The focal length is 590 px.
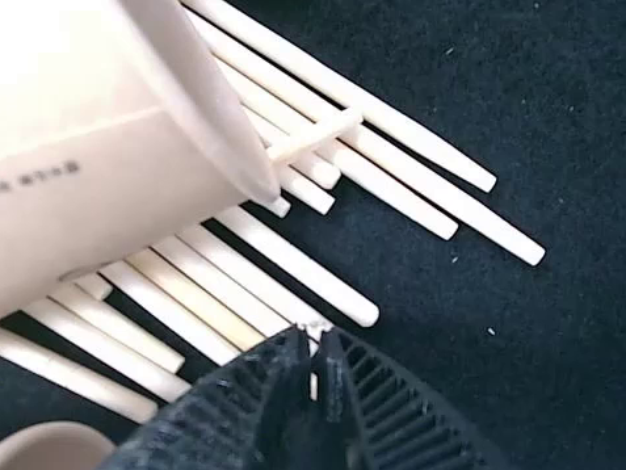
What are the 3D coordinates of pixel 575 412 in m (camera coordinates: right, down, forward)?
(0.064, 0.044, 0.142)

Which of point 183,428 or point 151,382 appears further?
point 151,382

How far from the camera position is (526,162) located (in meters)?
0.148

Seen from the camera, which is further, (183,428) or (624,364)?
(624,364)

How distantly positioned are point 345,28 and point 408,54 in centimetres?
1.8

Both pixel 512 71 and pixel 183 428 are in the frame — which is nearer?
pixel 183 428

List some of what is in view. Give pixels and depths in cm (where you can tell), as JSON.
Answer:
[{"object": "cup", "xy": [66, 131]}, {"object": "chopsticks", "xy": [328, 198], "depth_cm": 14.9}]

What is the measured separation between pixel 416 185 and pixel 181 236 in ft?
0.197

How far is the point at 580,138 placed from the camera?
14.8cm

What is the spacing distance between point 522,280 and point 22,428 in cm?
12.8

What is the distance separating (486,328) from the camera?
145 millimetres

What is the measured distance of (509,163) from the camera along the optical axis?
14.9 centimetres

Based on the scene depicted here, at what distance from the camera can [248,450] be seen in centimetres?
9.7

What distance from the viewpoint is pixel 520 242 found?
145 millimetres

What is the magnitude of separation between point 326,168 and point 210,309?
0.045 m

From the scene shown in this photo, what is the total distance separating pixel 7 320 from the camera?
15.2 centimetres

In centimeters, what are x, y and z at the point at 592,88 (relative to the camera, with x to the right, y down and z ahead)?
(7.1, -3.7, 15.0)

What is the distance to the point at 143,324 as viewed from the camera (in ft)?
0.501
